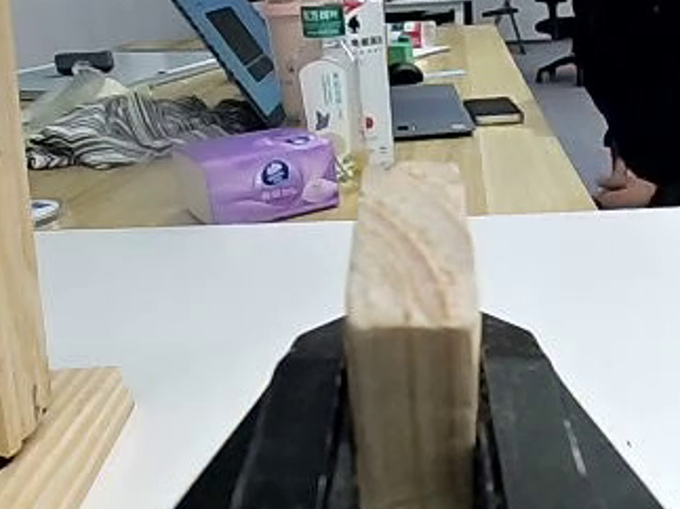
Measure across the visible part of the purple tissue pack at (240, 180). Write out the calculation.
Actual span ≈ 14.2 cm
Edge pixels: (182, 188), (336, 167)
Span in pixels = sqrt((336 - 182)^2 + (188 - 167)^2) = 155 px
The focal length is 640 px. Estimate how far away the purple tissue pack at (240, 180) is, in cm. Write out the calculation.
Depth = focal length * actual span / span in pixels = 640 * 14.2 / 155 = 58.6 cm
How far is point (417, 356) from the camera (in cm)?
6.4
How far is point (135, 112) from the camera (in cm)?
86.6
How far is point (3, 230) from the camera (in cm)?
22.9
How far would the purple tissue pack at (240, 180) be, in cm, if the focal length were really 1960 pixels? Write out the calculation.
Depth = focal length * actual span / span in pixels = 1960 * 14.2 / 155 = 179.6 cm
